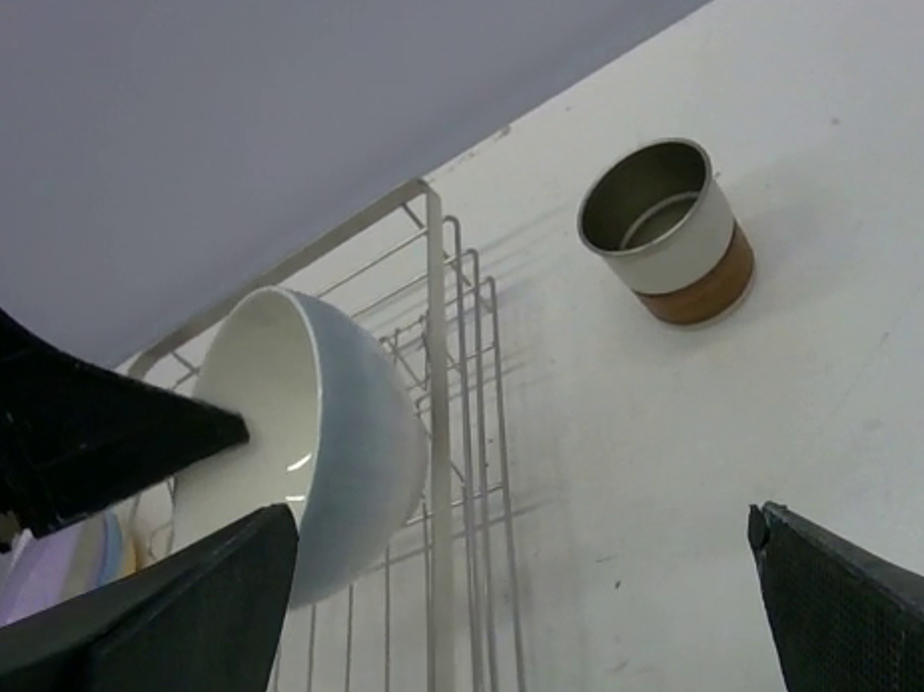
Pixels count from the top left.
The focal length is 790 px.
toward the white bowl near 338,451, the camera-relative depth direction for the cup: closer
With respect to the cup, the white bowl near 338,451 is positioned to the left in the frame.
Vertical direction in the photo, the cup to the white bowl near 338,451: down.
